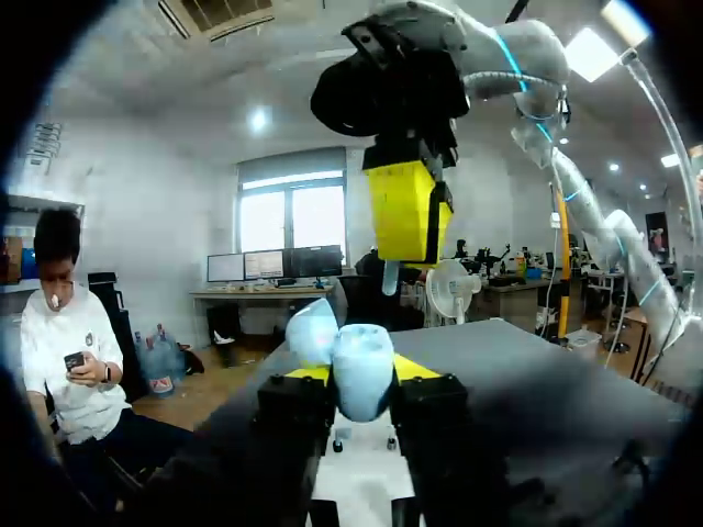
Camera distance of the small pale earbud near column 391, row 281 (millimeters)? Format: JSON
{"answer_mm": 117}
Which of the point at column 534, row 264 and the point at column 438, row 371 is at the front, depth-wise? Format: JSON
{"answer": "point at column 438, row 371"}
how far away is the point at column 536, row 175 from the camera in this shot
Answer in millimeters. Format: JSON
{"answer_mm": 2506}
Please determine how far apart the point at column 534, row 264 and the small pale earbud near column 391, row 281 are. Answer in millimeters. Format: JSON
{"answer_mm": 2985}
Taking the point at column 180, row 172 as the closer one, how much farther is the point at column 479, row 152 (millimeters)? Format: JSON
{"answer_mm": 643}
